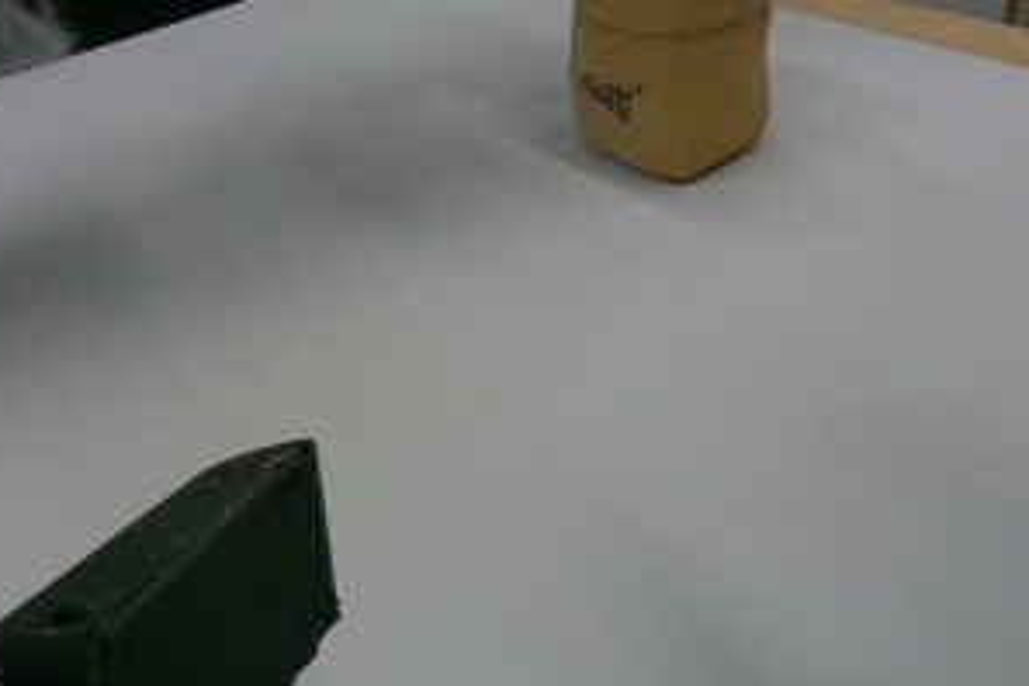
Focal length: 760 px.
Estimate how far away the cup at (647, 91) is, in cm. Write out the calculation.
Actual size ≈ 7.7 cm
Endpoints: (573, 91), (767, 91)
Size in the image = 767 − 573 = 194 px
Distance = focal length × actual size / size in the image = 760 × 7.7 / 194 = 30.2 cm
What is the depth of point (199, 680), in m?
0.065
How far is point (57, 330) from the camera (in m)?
0.276
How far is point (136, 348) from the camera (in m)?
0.263
